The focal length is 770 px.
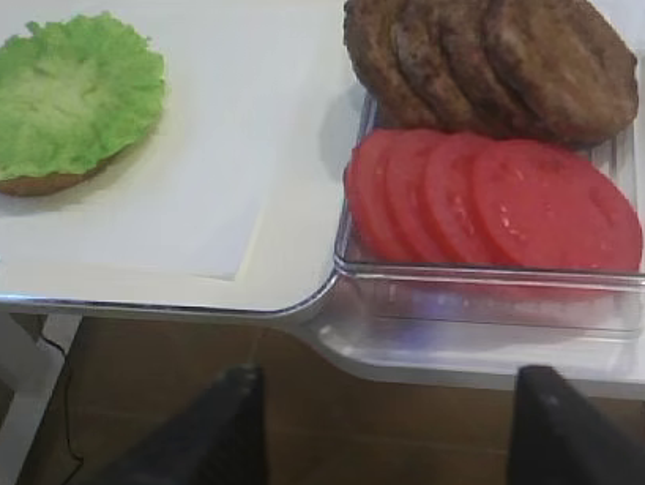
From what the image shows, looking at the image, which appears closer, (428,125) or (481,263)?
(481,263)

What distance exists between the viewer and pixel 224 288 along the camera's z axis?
363 mm

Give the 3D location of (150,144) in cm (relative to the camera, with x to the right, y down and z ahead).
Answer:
(-9.2, -5.3, 43.0)

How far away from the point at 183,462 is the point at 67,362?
52.27 inches

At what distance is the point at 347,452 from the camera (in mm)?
1153

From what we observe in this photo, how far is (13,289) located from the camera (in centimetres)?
38.4

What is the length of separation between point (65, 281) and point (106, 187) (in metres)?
0.060

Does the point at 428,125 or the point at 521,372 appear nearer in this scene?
the point at 521,372

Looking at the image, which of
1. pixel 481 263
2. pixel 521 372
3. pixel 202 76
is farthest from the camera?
pixel 202 76

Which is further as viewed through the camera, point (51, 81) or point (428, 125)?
point (51, 81)

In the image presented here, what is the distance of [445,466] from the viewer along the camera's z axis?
1.110 metres

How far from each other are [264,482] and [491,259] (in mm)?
203

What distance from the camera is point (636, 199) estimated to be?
0.346m

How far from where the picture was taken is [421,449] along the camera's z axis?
1132mm

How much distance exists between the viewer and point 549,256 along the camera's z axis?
307mm

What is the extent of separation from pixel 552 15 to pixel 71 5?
1.033 ft

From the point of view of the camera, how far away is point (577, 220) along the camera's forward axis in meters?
0.327

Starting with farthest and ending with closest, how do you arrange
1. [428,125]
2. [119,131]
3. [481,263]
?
[119,131] → [428,125] → [481,263]

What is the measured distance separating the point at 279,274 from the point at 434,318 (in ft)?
0.255

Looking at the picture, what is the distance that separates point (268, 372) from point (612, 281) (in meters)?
1.013

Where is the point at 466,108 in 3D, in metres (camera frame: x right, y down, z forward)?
(0.065, -0.061, 0.345)

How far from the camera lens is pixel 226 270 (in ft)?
1.219

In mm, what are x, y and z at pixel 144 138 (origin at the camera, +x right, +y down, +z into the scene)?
(-97, -57, 435)
